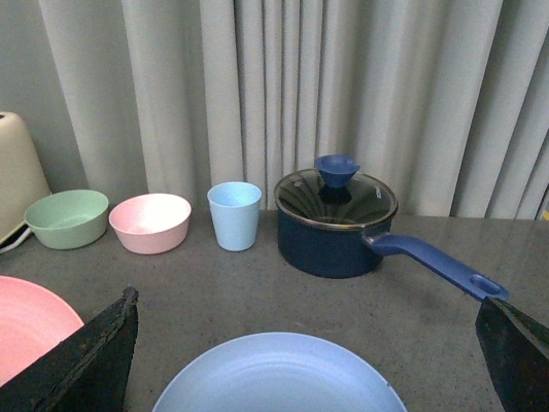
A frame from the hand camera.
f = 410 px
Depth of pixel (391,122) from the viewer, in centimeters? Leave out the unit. 61.6
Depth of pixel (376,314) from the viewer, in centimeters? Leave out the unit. 48.9
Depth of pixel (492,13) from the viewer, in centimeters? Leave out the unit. 51.9
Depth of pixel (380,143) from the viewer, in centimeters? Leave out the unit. 63.6
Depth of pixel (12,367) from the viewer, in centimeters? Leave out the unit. 39.5
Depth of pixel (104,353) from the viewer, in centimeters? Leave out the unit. 8.0
